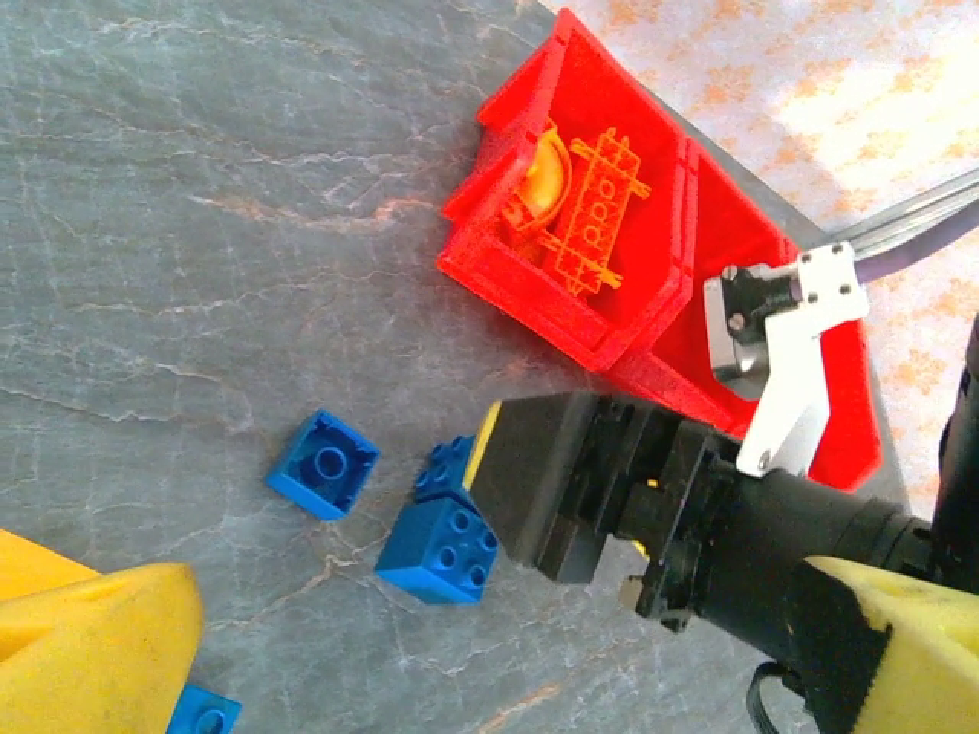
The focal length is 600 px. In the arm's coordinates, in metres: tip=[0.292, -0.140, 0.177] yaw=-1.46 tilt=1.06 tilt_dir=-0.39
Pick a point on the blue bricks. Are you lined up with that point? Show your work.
Blue bricks: at (445, 552)
Spot straight below the gripper: (194, 615)
Error right in the picture ≈ 0.080 m
Error up in the picture ≈ 0.023 m
Picture right, in the arm's axes = (cos(yaw), sin(yaw)) = (cos(-1.46), sin(-1.46)) = (0.111, -0.994)
Picture up, in the arm's axes = (-sin(yaw), cos(yaw)) = (0.994, 0.111)
Move = error right * picture right + error up * picture up = 0.080 * (0.111, -0.994) + 0.023 * (0.994, 0.111) = (0.032, -0.077) m
New position = tip + move = (0.292, -0.140) + (0.032, -0.077) = (0.324, -0.217) m
Length of the move = sqrt(0.032^2 + (-0.077)^2) = 0.083 m
Lined up (within 0.02 m)? 0.083 >= 0.02, so no
